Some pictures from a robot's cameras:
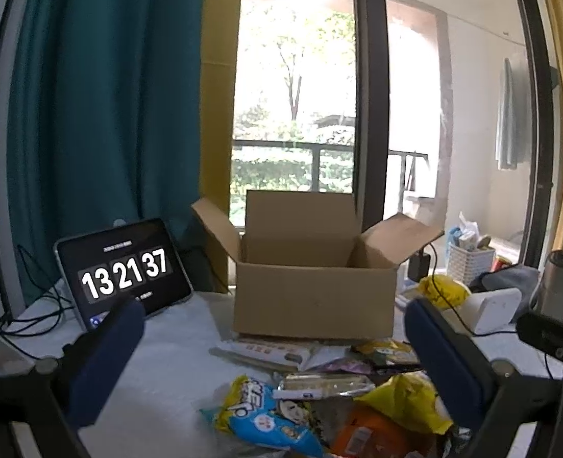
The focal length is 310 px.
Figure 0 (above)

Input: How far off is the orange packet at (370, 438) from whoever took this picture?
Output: 266 millimeters.
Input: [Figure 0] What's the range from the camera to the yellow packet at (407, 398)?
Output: 280 millimeters.
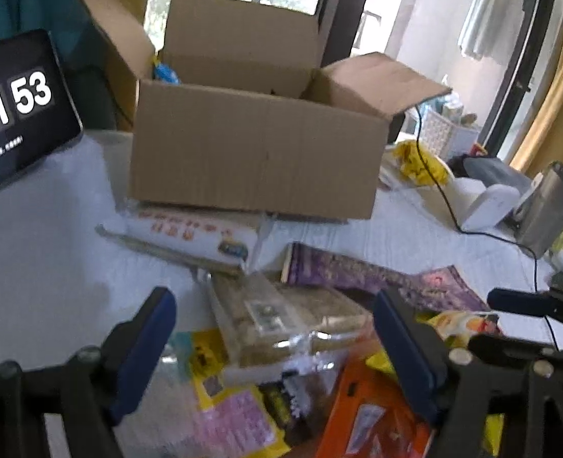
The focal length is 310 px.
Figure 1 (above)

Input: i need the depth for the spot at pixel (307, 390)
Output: 188 millimeters.
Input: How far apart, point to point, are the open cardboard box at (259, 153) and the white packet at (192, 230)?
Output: 97 millimeters.
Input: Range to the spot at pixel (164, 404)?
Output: 172 millimeters.
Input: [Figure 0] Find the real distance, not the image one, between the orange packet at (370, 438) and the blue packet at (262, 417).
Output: 116 millimeters.
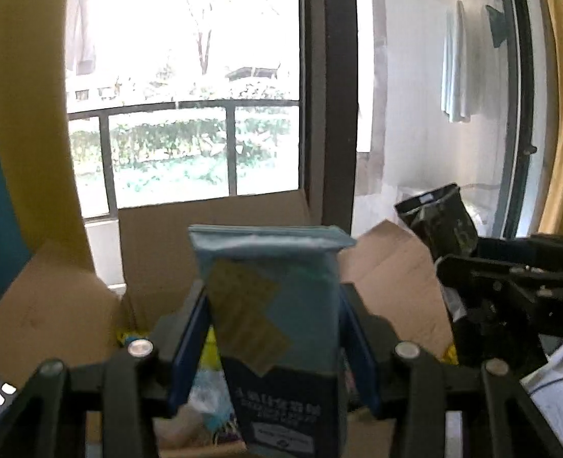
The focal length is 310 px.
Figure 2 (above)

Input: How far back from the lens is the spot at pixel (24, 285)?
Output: 210 millimeters.
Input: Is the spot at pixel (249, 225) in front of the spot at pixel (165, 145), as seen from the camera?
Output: Yes.
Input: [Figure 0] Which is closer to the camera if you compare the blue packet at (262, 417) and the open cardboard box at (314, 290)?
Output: The blue packet.
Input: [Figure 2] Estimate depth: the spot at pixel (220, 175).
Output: 1760 millimeters.
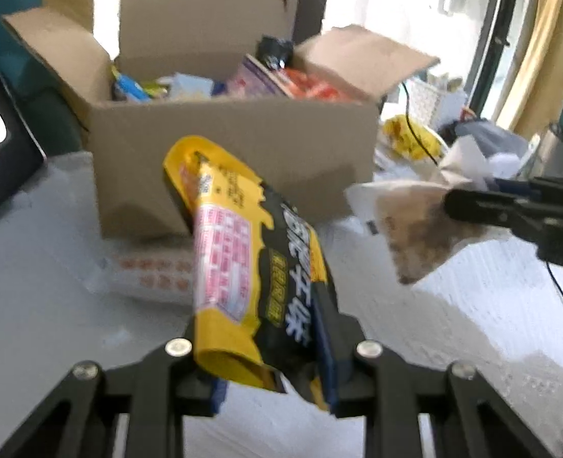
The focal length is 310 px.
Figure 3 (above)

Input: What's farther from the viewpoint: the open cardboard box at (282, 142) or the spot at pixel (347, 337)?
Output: The open cardboard box at (282, 142).
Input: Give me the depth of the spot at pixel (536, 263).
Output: 349 millimeters.
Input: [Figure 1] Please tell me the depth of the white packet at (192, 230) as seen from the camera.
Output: 252 millimeters.
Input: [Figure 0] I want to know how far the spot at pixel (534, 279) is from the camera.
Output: 540 millimeters.
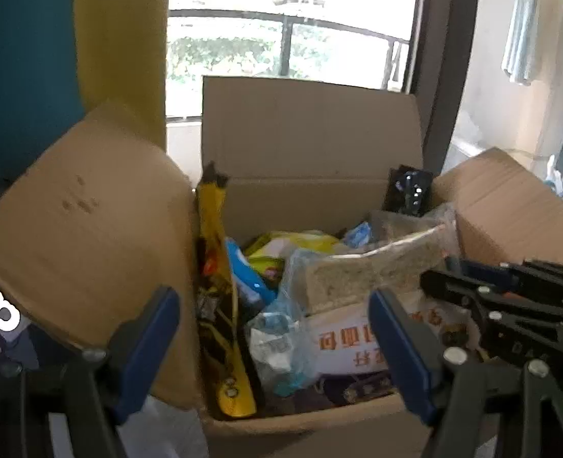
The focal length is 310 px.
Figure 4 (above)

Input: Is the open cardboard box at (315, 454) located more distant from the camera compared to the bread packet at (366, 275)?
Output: No.
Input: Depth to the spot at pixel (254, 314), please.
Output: 244 millimeters.
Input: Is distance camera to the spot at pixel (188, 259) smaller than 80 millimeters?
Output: No.
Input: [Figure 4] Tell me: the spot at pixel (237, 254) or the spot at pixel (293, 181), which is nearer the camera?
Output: The spot at pixel (237, 254).
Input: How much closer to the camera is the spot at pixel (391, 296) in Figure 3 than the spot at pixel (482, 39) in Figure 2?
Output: 950 millimeters.
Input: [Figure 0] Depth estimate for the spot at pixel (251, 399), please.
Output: 295 millimeters.
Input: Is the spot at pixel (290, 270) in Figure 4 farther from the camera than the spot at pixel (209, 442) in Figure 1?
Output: Yes.
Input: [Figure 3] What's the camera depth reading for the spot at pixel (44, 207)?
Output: 285 millimeters.
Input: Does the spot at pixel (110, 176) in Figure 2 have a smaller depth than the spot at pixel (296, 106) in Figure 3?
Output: No.
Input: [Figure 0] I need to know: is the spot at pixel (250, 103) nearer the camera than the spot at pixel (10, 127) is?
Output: No.
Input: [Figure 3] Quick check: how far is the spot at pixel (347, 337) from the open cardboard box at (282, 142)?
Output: 204 millimeters.
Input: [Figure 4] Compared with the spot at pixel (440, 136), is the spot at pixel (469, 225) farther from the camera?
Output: No.
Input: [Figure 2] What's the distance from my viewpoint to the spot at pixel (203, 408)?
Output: 255 millimeters.
